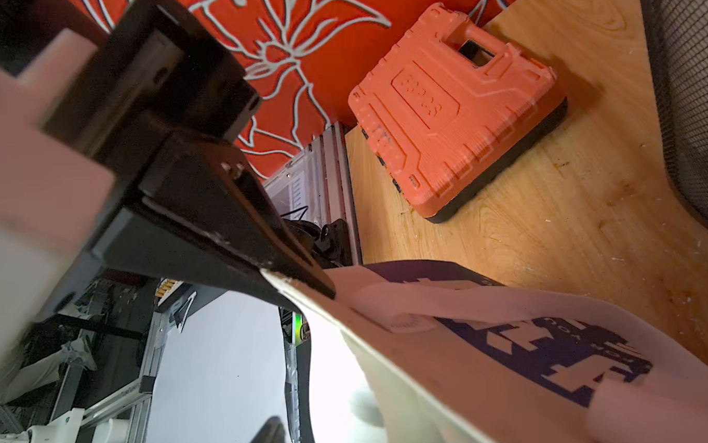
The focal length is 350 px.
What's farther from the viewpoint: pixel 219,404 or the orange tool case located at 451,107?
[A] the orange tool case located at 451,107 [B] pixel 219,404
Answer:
[B] pixel 219,404
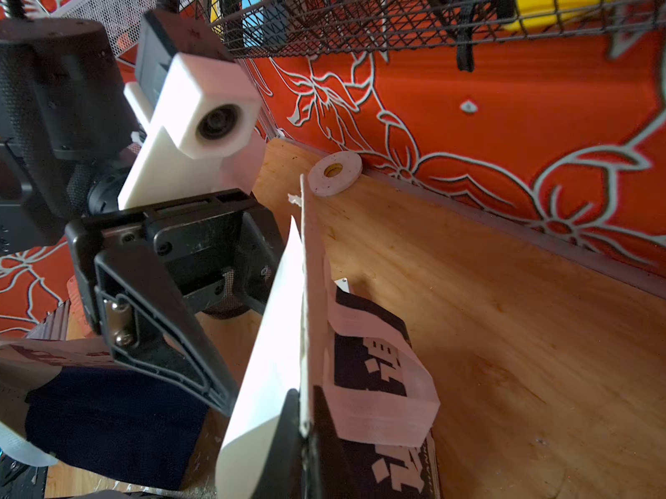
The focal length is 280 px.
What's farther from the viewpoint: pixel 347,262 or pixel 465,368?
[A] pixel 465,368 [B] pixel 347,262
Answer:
[B] pixel 347,262
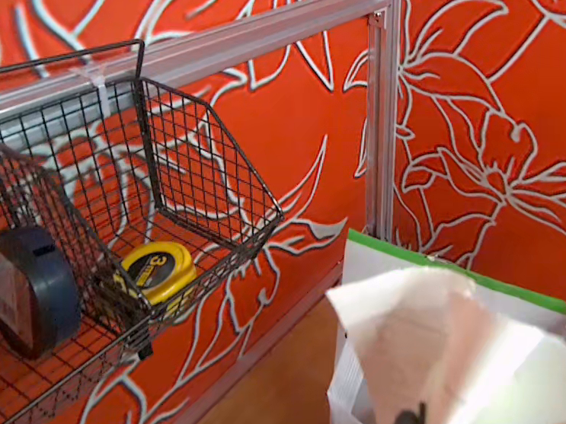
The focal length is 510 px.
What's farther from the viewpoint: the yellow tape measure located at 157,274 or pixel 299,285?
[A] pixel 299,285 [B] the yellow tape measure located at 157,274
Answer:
[A] pixel 299,285
